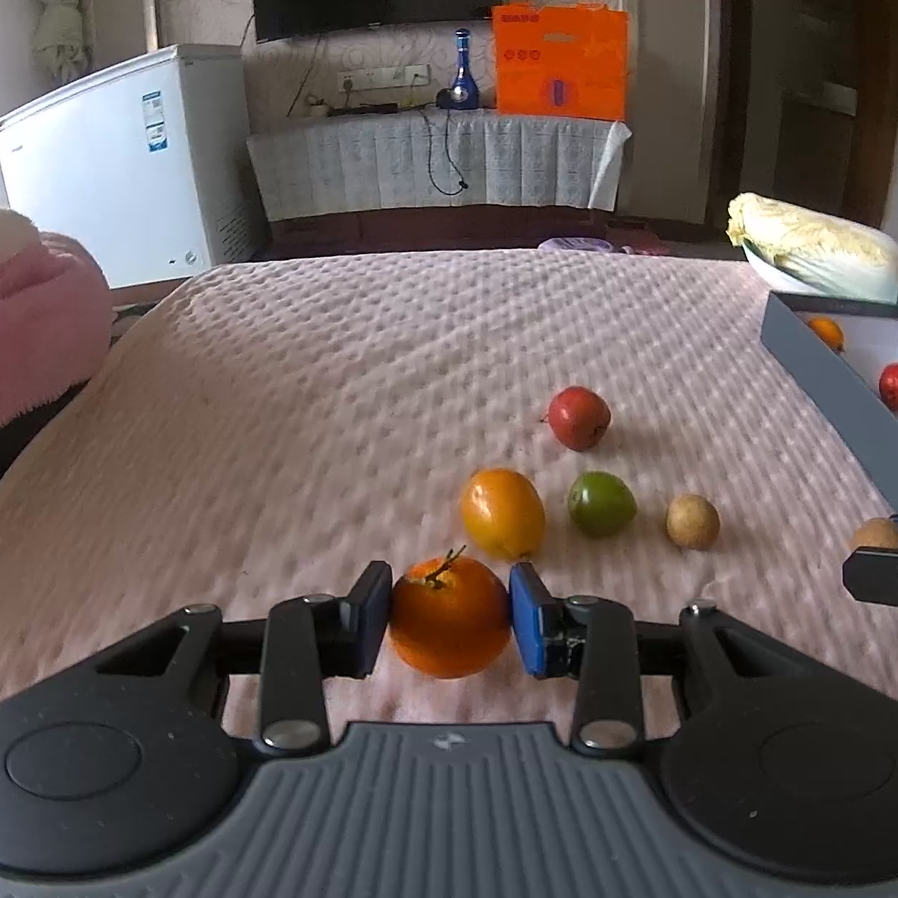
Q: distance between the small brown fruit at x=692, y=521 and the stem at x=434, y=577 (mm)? 123 millimeters
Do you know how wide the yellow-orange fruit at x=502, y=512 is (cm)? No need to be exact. 3 centimeters
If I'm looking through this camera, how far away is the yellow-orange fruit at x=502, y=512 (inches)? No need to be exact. 8 inches
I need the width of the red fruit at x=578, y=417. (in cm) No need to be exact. 3 centimeters
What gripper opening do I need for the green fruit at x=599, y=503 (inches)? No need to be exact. 1 inch
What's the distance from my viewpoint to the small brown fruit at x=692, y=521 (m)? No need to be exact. 0.21 meters
